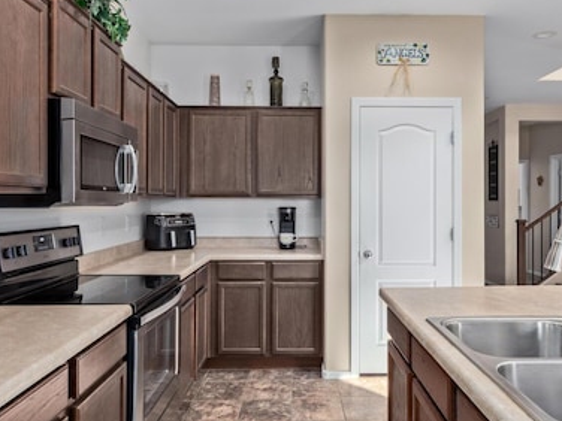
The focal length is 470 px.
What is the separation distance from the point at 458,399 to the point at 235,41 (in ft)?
11.9

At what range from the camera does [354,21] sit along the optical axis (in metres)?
3.53

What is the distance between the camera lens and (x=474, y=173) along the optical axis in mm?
3527

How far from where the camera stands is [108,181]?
7.52 ft

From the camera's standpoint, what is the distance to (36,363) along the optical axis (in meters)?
1.26

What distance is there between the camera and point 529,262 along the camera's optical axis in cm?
763

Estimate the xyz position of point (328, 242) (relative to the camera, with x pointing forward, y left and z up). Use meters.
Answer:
(3.60, -0.37, -0.24)

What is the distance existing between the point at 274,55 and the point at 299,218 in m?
1.49

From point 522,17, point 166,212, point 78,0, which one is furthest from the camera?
point 166,212

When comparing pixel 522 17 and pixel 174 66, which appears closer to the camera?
pixel 522 17

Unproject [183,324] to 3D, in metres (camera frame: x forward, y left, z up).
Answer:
(2.83, 0.57, -0.67)

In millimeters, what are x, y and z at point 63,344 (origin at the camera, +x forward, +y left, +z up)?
(1418, 629, -388)

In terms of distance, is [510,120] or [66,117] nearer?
[66,117]

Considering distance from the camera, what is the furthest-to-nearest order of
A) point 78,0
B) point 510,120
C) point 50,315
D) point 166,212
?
point 510,120, point 166,212, point 78,0, point 50,315

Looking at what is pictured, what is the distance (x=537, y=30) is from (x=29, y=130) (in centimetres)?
385

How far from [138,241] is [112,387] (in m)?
2.17

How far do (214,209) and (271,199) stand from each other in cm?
53

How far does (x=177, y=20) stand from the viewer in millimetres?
3680

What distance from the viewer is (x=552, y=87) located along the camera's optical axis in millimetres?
5872

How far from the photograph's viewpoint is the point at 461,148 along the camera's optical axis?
3.53 m

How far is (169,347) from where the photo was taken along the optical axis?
8.13 feet

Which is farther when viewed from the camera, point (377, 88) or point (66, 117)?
point (377, 88)

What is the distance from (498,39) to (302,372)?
3301 millimetres
